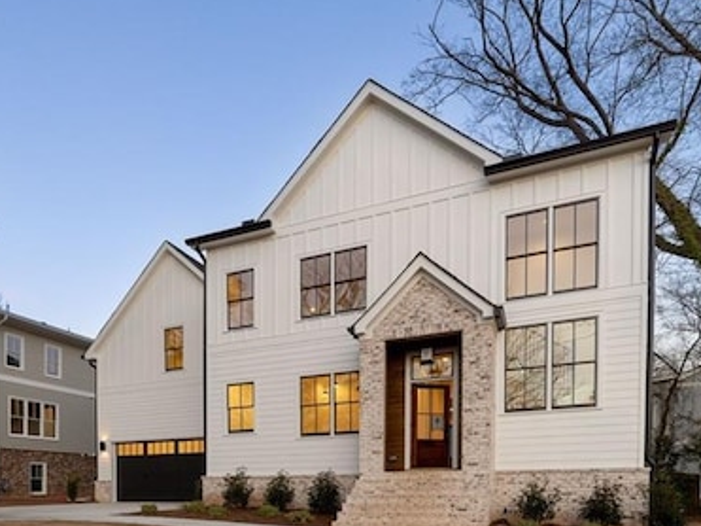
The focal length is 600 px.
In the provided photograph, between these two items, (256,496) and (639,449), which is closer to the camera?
(639,449)

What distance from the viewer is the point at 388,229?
14780 millimetres

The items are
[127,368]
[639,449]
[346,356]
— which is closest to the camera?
[639,449]

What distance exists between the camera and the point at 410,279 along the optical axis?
13.4m

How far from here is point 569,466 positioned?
40.9ft

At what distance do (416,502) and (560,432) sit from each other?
320 cm

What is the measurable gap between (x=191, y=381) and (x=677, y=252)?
14.7m

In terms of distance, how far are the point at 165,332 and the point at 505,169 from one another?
11513mm

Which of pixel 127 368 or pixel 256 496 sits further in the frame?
pixel 127 368

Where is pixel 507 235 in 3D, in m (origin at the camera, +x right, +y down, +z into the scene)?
(3.33, -0.58, 13.65)

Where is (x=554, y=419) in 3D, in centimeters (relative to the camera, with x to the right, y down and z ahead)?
(402, 314, 1270)

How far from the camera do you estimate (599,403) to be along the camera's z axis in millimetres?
12372

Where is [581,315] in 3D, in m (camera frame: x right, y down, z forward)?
(4.54, 1.05, 12.76)

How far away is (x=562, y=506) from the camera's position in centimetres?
1234

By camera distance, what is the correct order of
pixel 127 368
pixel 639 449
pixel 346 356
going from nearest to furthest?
pixel 639 449 < pixel 346 356 < pixel 127 368

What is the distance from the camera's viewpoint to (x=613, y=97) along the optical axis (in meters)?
21.0

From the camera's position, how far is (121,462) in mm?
18939

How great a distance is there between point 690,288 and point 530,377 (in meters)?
10.4

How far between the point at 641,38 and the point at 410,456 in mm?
14604

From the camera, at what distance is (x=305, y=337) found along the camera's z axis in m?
15.3

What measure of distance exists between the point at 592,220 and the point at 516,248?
5.11 ft

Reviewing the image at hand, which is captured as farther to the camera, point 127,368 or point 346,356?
point 127,368

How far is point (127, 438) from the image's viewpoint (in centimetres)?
1892
